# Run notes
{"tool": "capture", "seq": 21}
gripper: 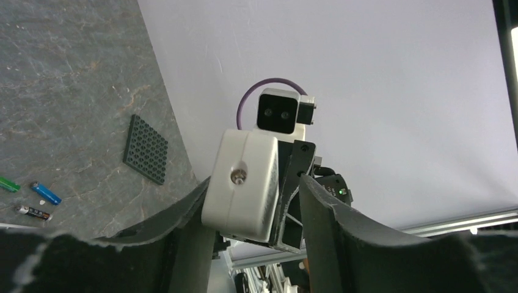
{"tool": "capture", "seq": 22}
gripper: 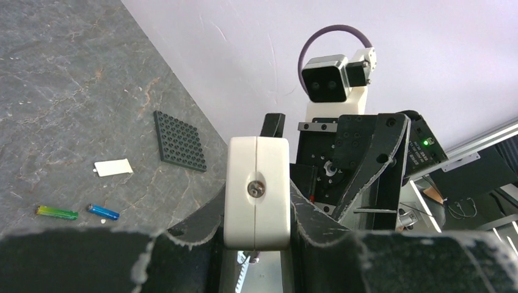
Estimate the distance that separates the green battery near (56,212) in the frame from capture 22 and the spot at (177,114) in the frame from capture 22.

Between the green battery near (56,212) in the frame from capture 22 and the spot at (177,114) in the frame from capture 22, the distance is 385 millimeters.

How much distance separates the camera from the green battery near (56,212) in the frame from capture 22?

From the lens, the green battery near (56,212) in the frame from capture 22 is about 315 millimeters away.

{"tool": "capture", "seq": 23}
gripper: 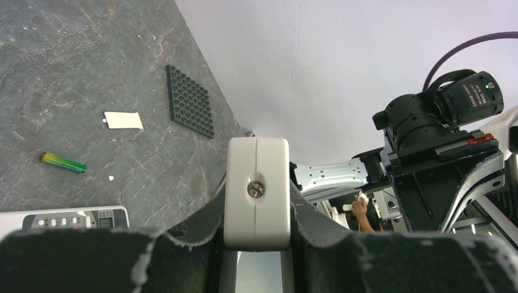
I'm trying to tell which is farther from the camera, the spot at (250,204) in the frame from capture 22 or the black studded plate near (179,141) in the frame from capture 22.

Between the spot at (250,204) in the frame from capture 22 and the black studded plate near (179,141) in the frame from capture 22, the more distant from the lens is the black studded plate near (179,141) in the frame from capture 22.

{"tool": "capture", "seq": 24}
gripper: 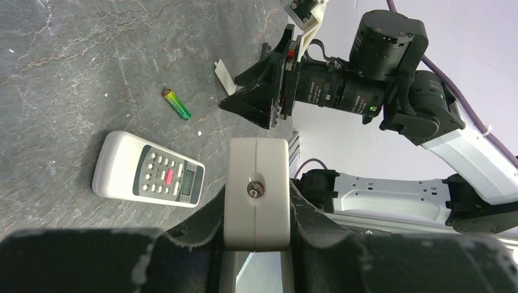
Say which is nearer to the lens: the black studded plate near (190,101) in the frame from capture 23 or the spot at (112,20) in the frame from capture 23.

Looking at the black studded plate near (190,101) in the frame from capture 23 and the spot at (112,20) in the frame from capture 23, what sits nearer the lens is the spot at (112,20) in the frame from capture 23.

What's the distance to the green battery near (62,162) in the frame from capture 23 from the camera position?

The green battery near (62,162) in the frame from capture 23 is at a depth of 275 millimeters.

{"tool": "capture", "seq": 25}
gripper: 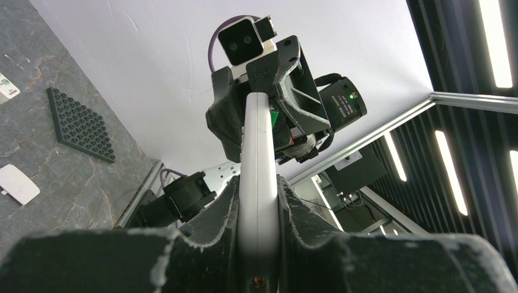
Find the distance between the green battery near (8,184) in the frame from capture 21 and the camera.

The camera is separated from the green battery near (8,184) in the frame from capture 21 by 324 millimeters.

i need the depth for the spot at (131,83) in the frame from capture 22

The camera sees the spot at (131,83) in the frame from capture 22 at a depth of 567 millimeters.

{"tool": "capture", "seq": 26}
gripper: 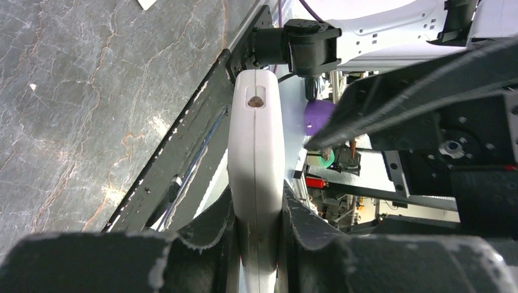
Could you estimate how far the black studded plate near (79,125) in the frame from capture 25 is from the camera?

Along the camera's viewing axis, the black studded plate near (79,125) in the frame from capture 25 is 503 millimeters out.

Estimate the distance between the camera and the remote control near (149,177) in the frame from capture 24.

The range from the camera to the remote control near (149,177) in the frame from capture 24 is 236 millimeters.

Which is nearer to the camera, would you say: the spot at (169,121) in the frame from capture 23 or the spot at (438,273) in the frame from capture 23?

Of the spot at (169,121) in the frame from capture 23 and the spot at (438,273) in the frame from capture 23, the lower depth value goes to the spot at (438,273) in the frame from capture 23.

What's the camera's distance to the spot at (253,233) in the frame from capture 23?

By my estimate, the spot at (253,233) in the frame from capture 23 is 74 millimeters from the camera.

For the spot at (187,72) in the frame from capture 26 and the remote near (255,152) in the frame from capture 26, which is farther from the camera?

Of the pair the spot at (187,72) in the frame from capture 26 and the remote near (255,152) in the frame from capture 26, the one farther out is the spot at (187,72) in the frame from capture 26.

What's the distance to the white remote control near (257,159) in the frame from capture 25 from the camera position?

Along the camera's viewing axis, the white remote control near (257,159) in the frame from capture 25 is 125 millimeters out.

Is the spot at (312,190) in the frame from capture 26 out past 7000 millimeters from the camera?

no

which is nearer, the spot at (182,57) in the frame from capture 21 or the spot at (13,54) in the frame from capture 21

The nearer to the camera, of the spot at (182,57) in the frame from capture 21 and the spot at (13,54) in the frame from capture 21, is the spot at (13,54) in the frame from capture 21.

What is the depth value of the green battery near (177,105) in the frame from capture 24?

Relative to the camera, the green battery near (177,105) in the frame from capture 24 sits at a depth of 279 millimeters.

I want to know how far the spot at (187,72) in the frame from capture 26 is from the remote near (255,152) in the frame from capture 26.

Going straight from the spot at (187,72) in the frame from capture 26 to the remote near (255,152) in the frame from capture 26 covers 294 millimeters.

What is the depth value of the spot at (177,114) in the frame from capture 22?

The range from the camera to the spot at (177,114) in the frame from capture 22 is 663 millimeters.

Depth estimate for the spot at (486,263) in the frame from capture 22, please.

The distance between the lens and the spot at (486,263) in the frame from capture 22 is 32 millimeters.

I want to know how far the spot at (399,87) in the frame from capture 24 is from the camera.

The distance between the lens and the spot at (399,87) in the frame from capture 24 is 297 millimeters.

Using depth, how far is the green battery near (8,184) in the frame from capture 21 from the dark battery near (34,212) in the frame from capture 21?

As the crow flies, the green battery near (8,184) in the frame from capture 21 to the dark battery near (34,212) in the frame from capture 21 is 47 millimeters.

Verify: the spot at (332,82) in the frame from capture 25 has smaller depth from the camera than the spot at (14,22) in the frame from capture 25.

yes

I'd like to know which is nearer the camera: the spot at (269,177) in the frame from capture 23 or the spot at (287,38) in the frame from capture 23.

Looking at the spot at (269,177) in the frame from capture 23 and the spot at (287,38) in the frame from capture 23, what sits nearer the lens is the spot at (269,177) in the frame from capture 23.

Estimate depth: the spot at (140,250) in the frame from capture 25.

Seen from the camera, the spot at (140,250) in the frame from capture 25 lies at a depth of 33 millimeters.

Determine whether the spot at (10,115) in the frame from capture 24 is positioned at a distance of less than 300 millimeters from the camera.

yes

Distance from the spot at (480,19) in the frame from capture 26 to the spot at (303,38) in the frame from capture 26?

The Euclidean distance from the spot at (303,38) in the frame from capture 26 to the spot at (480,19) in the frame from capture 26 measures 234 millimeters.

